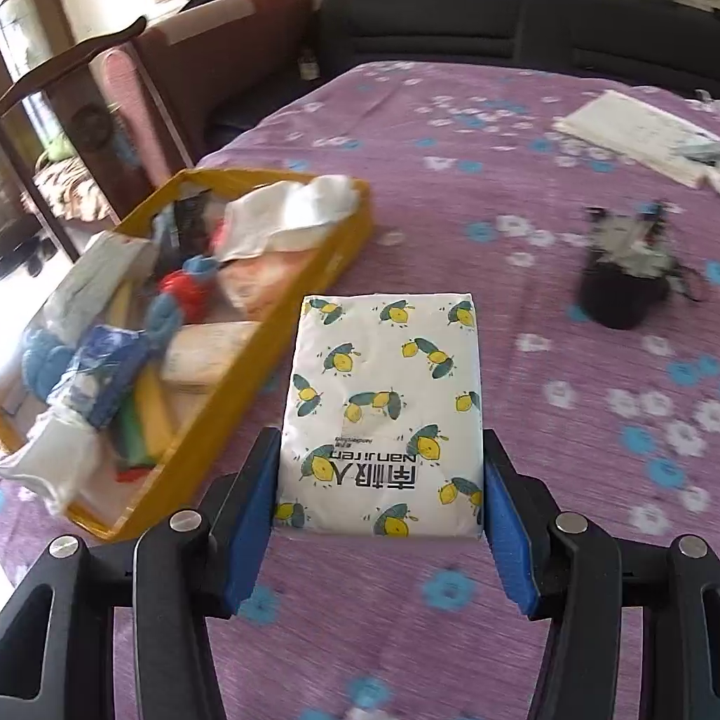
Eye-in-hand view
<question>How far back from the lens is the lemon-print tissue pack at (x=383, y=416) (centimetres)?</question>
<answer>10.9 centimetres</answer>
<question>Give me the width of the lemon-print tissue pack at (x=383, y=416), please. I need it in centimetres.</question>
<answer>5.2 centimetres</answer>
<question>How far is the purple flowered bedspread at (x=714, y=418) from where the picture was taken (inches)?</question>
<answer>7.8 inches</answer>
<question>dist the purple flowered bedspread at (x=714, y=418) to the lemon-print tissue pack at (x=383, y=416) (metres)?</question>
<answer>0.228 metres</answer>
